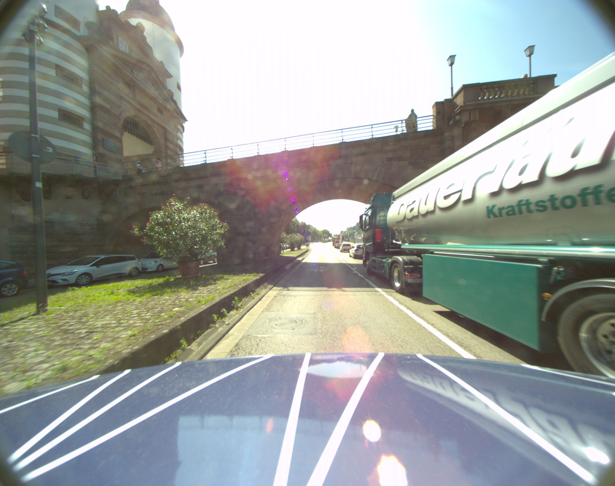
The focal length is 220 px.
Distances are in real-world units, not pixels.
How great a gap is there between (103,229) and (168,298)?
565 inches

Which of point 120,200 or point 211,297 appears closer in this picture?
point 211,297

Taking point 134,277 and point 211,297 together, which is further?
point 134,277

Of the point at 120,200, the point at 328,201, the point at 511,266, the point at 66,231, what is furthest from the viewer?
the point at 328,201

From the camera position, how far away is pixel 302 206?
1831 centimetres

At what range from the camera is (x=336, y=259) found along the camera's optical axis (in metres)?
20.9

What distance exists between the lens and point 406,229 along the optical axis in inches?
248

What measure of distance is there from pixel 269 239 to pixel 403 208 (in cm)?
1202

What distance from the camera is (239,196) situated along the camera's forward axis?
13168 millimetres

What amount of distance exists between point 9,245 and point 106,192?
5130mm

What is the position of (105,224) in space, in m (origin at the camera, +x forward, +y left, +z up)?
(14.84, 13.96, 1.44)

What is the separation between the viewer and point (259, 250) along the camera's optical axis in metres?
14.8

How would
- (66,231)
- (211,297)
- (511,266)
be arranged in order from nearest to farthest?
(511,266), (211,297), (66,231)

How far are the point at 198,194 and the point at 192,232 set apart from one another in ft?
25.4

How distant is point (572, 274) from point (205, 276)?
393 inches

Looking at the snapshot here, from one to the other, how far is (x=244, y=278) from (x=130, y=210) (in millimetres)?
12172

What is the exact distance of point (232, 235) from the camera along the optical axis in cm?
1297

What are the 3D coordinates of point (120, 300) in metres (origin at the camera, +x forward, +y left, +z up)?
(5.62, 4.91, -1.42)

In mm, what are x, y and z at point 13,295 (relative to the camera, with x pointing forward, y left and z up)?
(8387, 11478, -1951)

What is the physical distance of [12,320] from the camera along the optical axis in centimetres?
427

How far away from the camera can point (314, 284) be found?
8943mm

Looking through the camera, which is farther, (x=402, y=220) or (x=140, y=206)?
(x=140, y=206)

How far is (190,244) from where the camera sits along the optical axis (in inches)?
305
